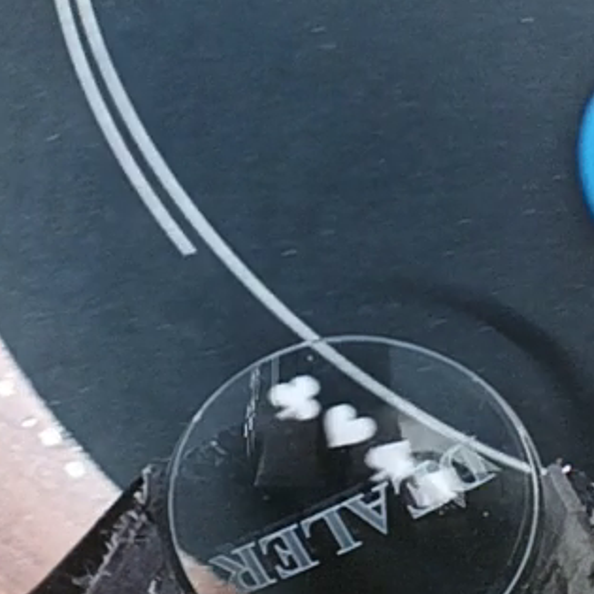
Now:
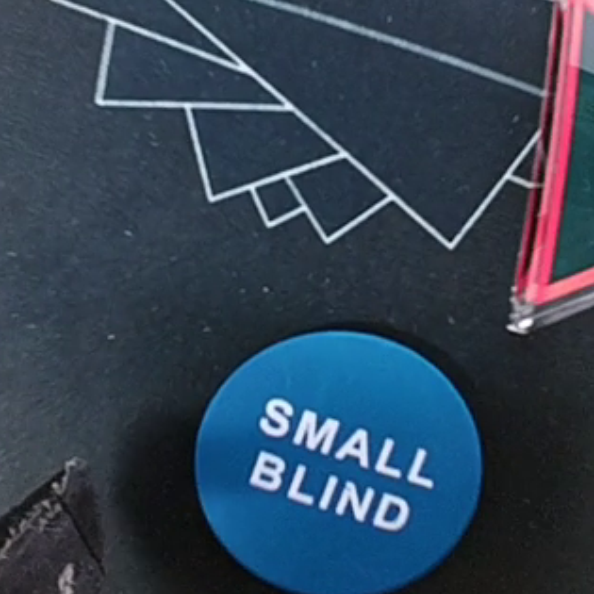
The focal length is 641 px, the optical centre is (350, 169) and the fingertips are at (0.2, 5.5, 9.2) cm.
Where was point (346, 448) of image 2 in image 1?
out of view
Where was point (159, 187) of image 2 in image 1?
out of view
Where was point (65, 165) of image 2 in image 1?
out of view
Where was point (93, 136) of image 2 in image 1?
out of view
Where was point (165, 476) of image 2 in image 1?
[563, 127]
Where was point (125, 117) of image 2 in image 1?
out of view
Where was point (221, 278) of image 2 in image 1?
out of view
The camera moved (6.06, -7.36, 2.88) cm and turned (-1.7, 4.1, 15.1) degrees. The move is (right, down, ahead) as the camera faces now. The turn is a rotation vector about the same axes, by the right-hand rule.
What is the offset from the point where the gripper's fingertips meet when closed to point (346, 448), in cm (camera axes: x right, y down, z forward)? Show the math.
Match in image 1: out of view, so can't triangulate
Estimated depth: about 9.9 cm
Right of the camera: about -0.1 cm
Down from the camera: about 4.6 cm
From the fingertips = (right, down, depth) - fingertips = (-0.1, 4.6, 9.9) - (0.2, 5.5, 9.2) = (-0.3, -0.9, 0.7) cm
Would closing now pinch that exact spot? maybe
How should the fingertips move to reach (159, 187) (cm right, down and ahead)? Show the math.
Match in image 1: out of view, so can't triangulate
Estimated depth: about 11.0 cm
Right of the camera = (x - centre x) * depth / focal length = (159 - 350) * 11.0 / 641 = -3.3 cm
Down from the camera = (y - centre y) * depth / focal length = (187 - 169) * 11.0 / 641 = 0.3 cm
From the fingertips = (right, down, depth) - fingertips = (-3.3, 0.3, 11.0) - (0.2, 5.5, 9.2) = (-3.5, -5.2, 1.8) cm
Would closing now pinch that exact spot? no
